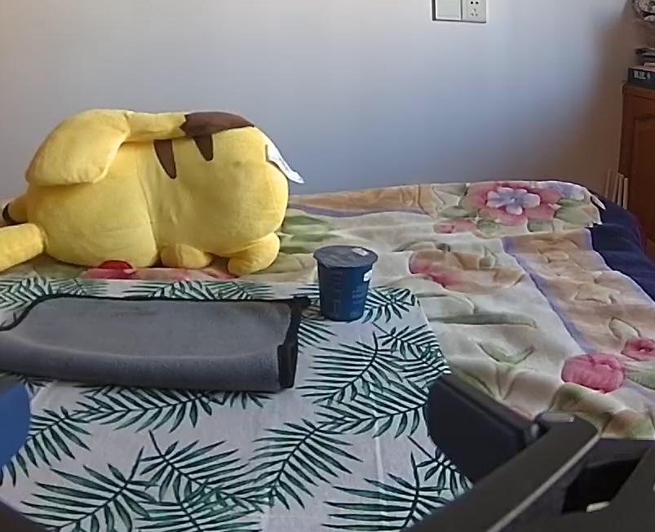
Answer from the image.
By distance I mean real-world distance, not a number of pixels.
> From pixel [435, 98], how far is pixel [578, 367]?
Just about 135.0 centimeters.
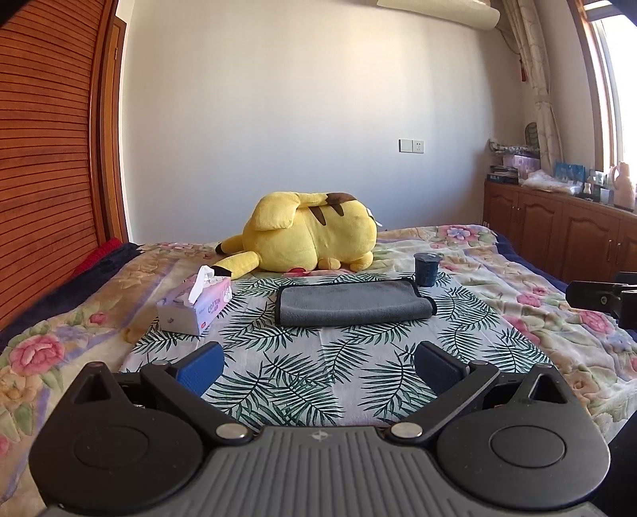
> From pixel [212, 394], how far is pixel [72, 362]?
Just about 28.2 centimeters.
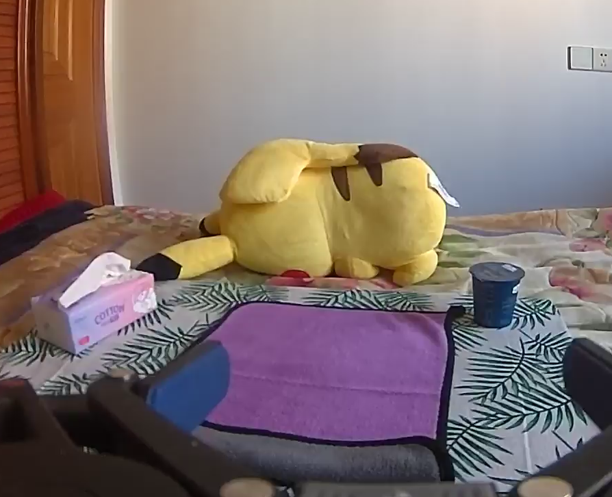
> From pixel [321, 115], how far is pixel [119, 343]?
Just about 140.2 centimeters.
